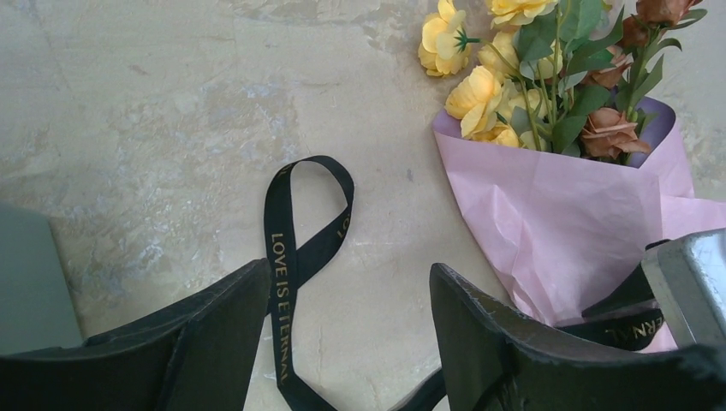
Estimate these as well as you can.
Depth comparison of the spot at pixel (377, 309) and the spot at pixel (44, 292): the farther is the spot at pixel (377, 309).
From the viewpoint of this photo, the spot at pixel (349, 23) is 0.336 metres away.
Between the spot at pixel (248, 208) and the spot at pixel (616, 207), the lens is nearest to the spot at pixel (616, 207).
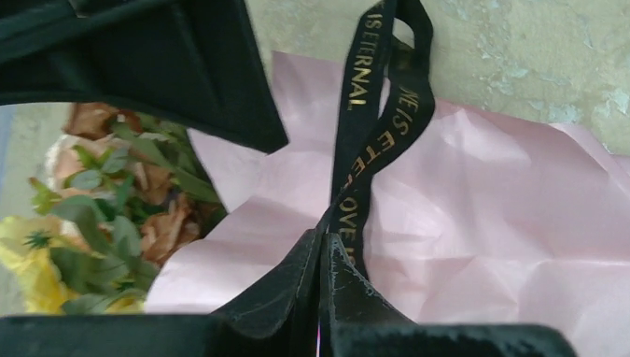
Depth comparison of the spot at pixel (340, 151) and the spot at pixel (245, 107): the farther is the spot at pixel (340, 151).
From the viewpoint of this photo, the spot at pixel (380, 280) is 0.223 metres away.
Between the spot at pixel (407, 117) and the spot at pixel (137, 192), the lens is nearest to the spot at pixel (407, 117).
